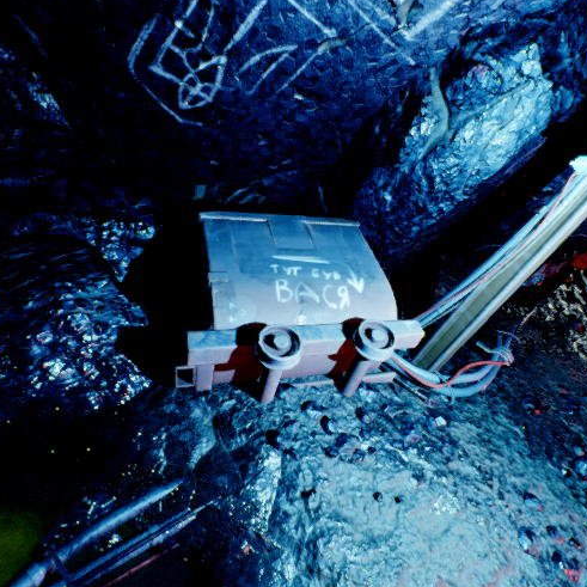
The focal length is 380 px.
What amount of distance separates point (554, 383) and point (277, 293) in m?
3.24

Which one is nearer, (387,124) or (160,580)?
(160,580)

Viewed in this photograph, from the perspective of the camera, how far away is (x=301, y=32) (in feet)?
7.24

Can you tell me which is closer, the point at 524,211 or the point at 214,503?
the point at 214,503

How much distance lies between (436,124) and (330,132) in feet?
2.63

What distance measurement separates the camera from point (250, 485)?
7.15 ft

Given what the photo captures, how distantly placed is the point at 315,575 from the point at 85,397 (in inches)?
64.0

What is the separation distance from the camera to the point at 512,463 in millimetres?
2789

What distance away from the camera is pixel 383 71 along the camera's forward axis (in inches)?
96.8

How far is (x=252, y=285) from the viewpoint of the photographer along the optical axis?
2534 millimetres

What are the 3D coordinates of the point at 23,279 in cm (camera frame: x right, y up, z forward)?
(-165, 8, 246)

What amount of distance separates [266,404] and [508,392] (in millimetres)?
2355

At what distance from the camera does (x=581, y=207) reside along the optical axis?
2.21m

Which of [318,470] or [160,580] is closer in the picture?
[160,580]

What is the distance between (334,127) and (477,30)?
1090 mm

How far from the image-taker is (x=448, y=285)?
472cm

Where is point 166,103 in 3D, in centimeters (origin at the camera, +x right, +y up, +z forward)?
(-85, 129, 269)

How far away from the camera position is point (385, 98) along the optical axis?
8.78ft

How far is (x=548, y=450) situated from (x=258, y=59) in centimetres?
362

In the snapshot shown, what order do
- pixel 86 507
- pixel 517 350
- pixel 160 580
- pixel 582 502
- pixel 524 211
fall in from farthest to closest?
pixel 517 350, pixel 524 211, pixel 582 502, pixel 86 507, pixel 160 580

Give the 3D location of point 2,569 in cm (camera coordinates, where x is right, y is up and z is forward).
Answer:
(-126, -120, 172)

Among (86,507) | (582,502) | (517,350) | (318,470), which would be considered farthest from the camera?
(517,350)

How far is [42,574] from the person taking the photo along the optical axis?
171 cm
